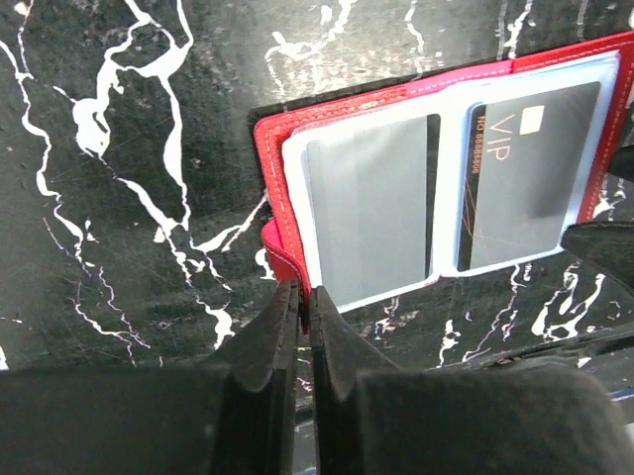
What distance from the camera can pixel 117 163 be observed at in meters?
0.155

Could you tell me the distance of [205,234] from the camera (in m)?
0.181

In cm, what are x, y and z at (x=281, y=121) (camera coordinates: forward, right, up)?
(15.7, -1.3, 4.3)

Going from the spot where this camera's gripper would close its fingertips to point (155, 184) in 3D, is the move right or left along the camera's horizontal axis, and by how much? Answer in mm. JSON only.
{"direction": "left", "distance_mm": 57}

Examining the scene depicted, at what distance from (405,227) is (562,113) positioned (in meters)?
0.079

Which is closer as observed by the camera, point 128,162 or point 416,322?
point 128,162

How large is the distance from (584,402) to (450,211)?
0.542 ft

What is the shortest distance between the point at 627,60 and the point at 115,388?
0.216 metres

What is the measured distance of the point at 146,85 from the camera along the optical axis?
0.142m

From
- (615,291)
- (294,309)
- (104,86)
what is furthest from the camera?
(615,291)

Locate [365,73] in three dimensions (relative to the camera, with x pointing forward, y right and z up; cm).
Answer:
(15.7, 1.7, 6.0)

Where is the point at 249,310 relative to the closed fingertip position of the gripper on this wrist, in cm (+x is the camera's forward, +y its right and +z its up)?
(6.2, -2.9, -1.7)

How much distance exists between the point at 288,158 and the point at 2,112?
9.6 centimetres

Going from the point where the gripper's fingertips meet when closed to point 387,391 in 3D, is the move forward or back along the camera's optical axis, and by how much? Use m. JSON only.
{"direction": "back", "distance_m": 0.117}

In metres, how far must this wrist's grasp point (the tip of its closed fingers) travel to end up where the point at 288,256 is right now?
0.037

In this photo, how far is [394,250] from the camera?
196 millimetres

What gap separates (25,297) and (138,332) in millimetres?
50

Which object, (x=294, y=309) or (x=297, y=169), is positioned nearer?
(x=294, y=309)

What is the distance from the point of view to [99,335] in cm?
19.9

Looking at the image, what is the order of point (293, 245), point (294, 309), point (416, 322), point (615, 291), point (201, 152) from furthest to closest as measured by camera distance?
1. point (615, 291)
2. point (416, 322)
3. point (293, 245)
4. point (201, 152)
5. point (294, 309)

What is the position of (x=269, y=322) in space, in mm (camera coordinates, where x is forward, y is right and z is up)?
(105, -12, -21)

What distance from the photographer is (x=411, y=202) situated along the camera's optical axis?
18.3 centimetres

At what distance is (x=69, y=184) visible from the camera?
6.10 inches

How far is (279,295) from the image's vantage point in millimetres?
130

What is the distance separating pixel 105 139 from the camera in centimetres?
14.9

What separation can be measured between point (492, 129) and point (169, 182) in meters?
0.129

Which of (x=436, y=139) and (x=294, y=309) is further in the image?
(x=436, y=139)
